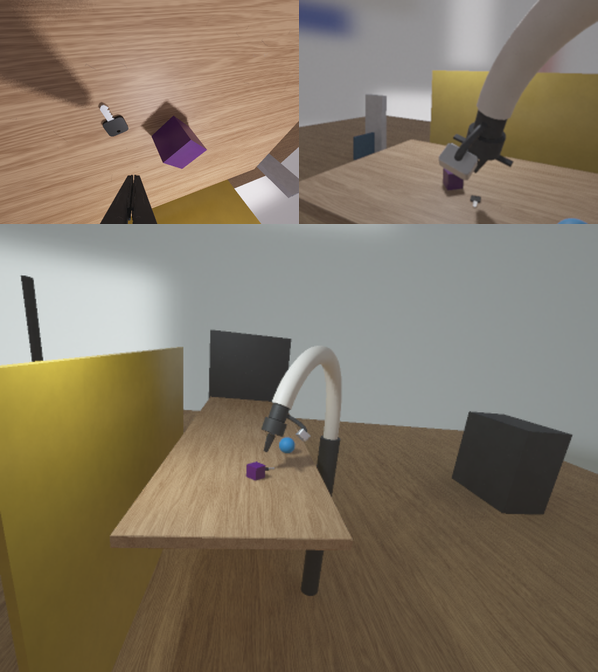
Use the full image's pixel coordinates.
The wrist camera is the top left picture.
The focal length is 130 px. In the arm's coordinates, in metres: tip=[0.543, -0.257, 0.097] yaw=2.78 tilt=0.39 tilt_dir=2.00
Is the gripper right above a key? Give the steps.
Key: at (112, 122)
Where the gripper would land: (122, 129)
Gap right in the image ≈ -0.009 m
Gap up in the image ≈ 0.013 m
Image right, in the arm's axes = (cos(yaw), sin(yaw)) = (cos(2.78), sin(2.78)) = (-0.935, 0.354)
Image up, in the arm's axes = (-sin(yaw), cos(yaw)) = (-0.354, -0.935)
Move = gap right × image right + gap up × image up = -0.009 × (-0.935, 0.354) + 0.013 × (-0.354, -0.935) = (0.004, -0.015) m
Goal = tip + move = (0.543, -0.257) + (0.004, -0.015) = (0.547, -0.272) m
Length of the move = √(0.004² + (-0.015)²) = 0.016 m
Lined up (within 0.02 m)? 0.016 < 0.02, so yes
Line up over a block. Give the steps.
Block: at (177, 143)
Where the gripper would land: (122, 129)
Gap right in the image ≈ 0.054 m
Gap up in the image ≈ -0.009 m
Image right, in the arm's axes = (cos(yaw), sin(yaw)) = (cos(2.78), sin(2.78)) = (-0.935, 0.354)
Image up, in the arm's axes = (-sin(yaw), cos(yaw)) = (-0.354, -0.935)
Move = gap right × image right + gap up × image up = 0.054 × (-0.935, 0.354) + (-0.009) × (-0.354, -0.935) = (-0.047, 0.028) m
Goal = tip + move = (0.543, -0.257) + (-0.047, 0.028) = (0.496, -0.229) m
Length of the move = √((-0.047)² + 0.028²) = 0.055 m
Lined up before moving (within 0.02 m)? 0.055 ≥ 0.02, so no
